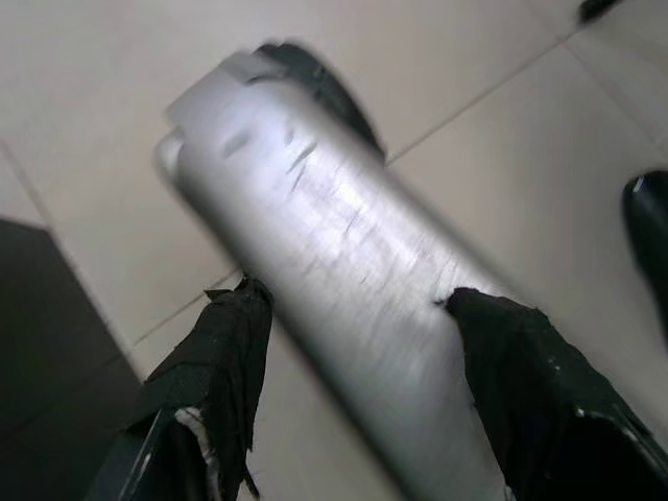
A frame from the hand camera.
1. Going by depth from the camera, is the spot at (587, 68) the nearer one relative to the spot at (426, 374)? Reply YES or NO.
NO
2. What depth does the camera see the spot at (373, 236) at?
I'd say 12.3 cm.
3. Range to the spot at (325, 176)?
Close to 13.4 cm.
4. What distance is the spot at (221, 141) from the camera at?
The spot at (221, 141) sits about 15.0 cm away.
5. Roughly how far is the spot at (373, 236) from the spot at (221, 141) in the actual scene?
Just about 6.7 cm.
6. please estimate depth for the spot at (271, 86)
About 15.6 cm.
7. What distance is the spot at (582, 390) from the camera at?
Roughly 6.4 cm from the viewpoint.
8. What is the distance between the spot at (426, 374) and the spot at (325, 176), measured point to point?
It's about 6.6 cm.
